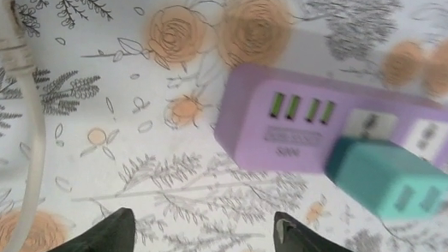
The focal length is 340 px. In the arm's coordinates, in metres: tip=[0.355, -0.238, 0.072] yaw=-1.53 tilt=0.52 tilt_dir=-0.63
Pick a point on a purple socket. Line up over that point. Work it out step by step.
Purple socket: at (272, 117)
Spot straight below the gripper: (171, 164)
Offset right in the picture ≈ 0.045 m
Offset up in the picture ≈ 0.033 m
Picture right, in the arm's axes = (cos(yaw), sin(yaw)) = (cos(-1.53), sin(-1.53)) = (0.041, -0.999)
Picture up, in the arm's axes = (-sin(yaw), cos(yaw)) = (0.999, 0.041)
Move = offset right · picture right + offset up · picture up = 0.045 · (0.041, -0.999) + 0.033 · (0.999, 0.041) = (0.035, -0.044) m
New position = tip + move = (0.355, -0.238) + (0.035, -0.044) = (0.390, -0.282) m
Distance to move = √(0.035² + (-0.044)²) = 0.056 m
Lined up already (within 0.02 m)? 0.056 ≥ 0.02, so no
